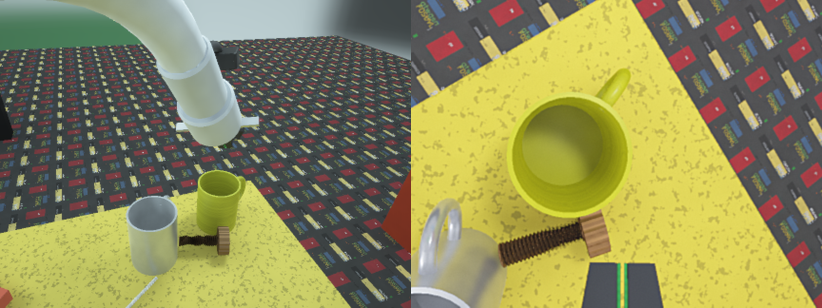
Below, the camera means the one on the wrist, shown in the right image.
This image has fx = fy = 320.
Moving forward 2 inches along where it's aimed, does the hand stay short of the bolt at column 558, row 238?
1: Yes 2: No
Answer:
1
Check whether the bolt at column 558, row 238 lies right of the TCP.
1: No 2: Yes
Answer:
1
